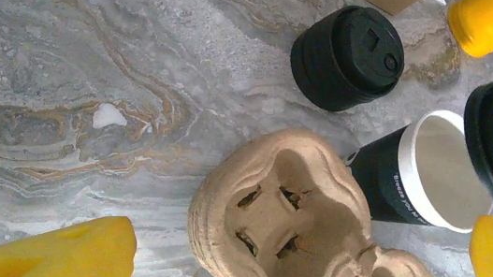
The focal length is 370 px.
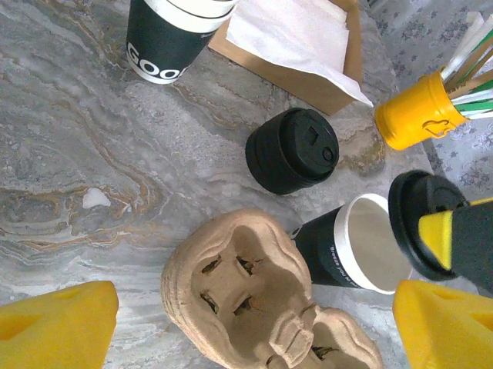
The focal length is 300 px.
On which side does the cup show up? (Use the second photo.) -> right
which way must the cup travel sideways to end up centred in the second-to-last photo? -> left
